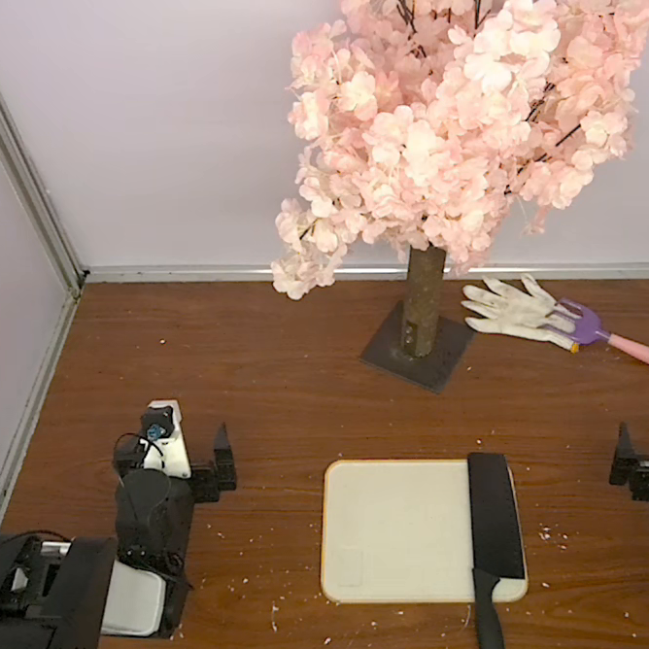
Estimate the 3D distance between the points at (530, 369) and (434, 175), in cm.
55.9
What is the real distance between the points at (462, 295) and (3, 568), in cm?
84.4
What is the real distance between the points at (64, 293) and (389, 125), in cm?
88.9
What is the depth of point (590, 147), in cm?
71.2
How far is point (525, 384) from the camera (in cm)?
108.9
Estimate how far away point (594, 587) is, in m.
0.890
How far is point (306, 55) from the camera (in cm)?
62.6
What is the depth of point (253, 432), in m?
1.055
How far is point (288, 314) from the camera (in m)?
1.180
